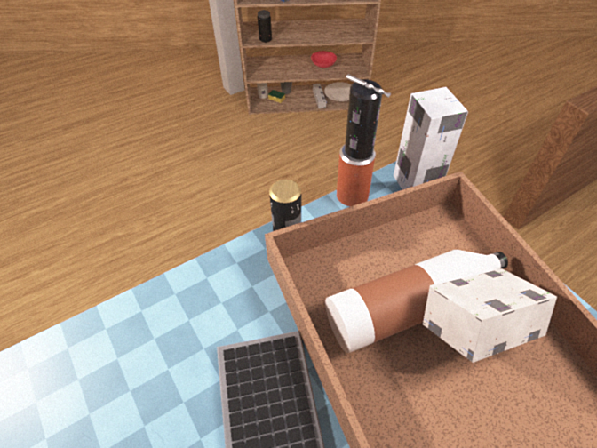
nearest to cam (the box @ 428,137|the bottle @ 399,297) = The bottle.
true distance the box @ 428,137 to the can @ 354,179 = 15cm.
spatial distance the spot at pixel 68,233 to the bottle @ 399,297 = 184cm.
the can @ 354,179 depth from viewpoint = 80cm.
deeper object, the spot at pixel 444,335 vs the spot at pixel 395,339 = The spot at pixel 395,339.
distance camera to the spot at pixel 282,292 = 75cm.
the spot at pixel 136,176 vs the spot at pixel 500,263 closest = The spot at pixel 500,263.
